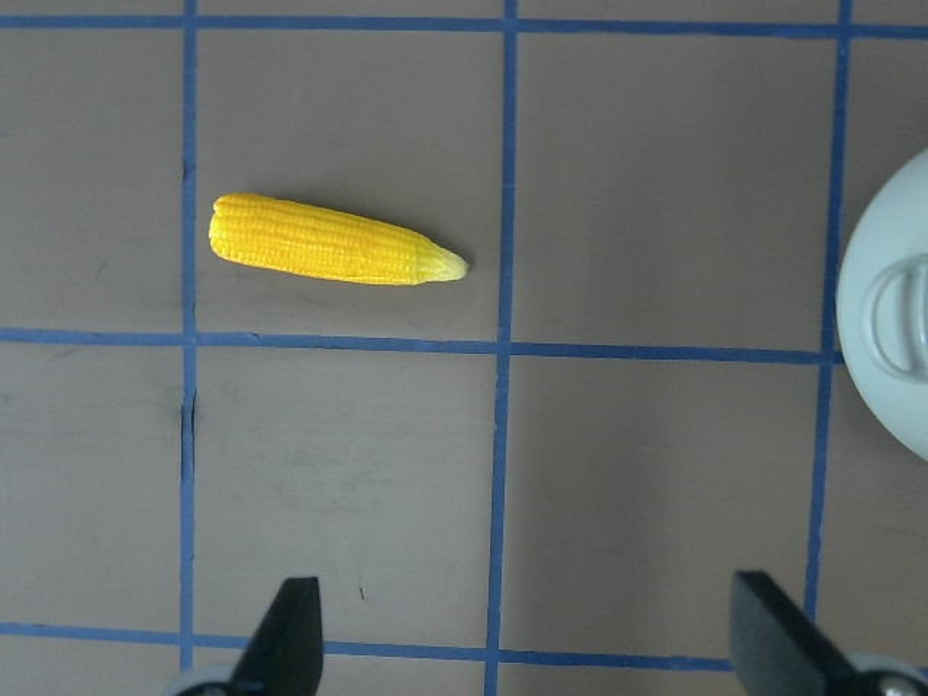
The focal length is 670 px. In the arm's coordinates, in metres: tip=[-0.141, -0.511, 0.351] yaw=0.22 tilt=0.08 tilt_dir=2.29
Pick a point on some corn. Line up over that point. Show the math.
Corn: at (255, 231)
Going straight down, the gripper lands at: (502, 408)
Offset right in the picture ≈ -0.168 m
Offset up in the picture ≈ 0.129 m
Picture right, in the arm's axes = (cos(yaw), sin(yaw)) = (cos(0.22), sin(0.22)) = (0.976, 0.218)
Picture up, in the arm's axes = (-sin(yaw), cos(yaw)) = (-0.218, 0.976)
Move = offset right * picture right + offset up * picture up = -0.168 * (0.976, 0.218) + 0.129 * (-0.218, 0.976) = (-0.192, 0.089) m
Goal = tip + move = (-0.141, -0.511) + (-0.192, 0.089) = (-0.333, -0.422) m
Distance to move = sqrt((-0.192)^2 + 0.089^2) = 0.212 m
Lined up before the move (within 0.02 m)? 0.212 >= 0.02, so no
